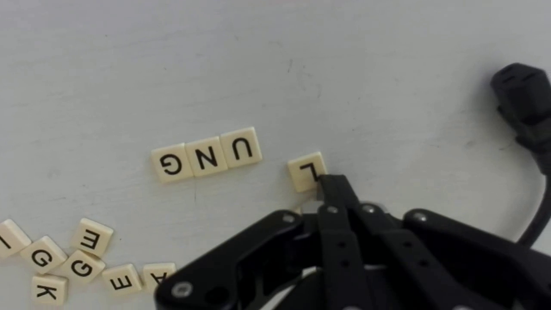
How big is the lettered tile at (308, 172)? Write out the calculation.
Physical size: about 1.9 cm
Endpoints: (291, 178), (325, 167)
Apparent size = sqrt((325 - 291)^2 + (178 - 167)^2) = 36 px
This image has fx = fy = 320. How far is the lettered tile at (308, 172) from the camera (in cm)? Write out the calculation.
Depth = focal length * physical size / apparent size = 320 * 1.9 / 36 = 16.9 cm
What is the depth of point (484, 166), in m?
0.173
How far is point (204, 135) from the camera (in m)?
0.166
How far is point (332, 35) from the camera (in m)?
0.150
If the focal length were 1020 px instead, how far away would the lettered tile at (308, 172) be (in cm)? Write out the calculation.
Depth = focal length * physical size / apparent size = 1020 * 1.9 / 36 = 53.8 cm
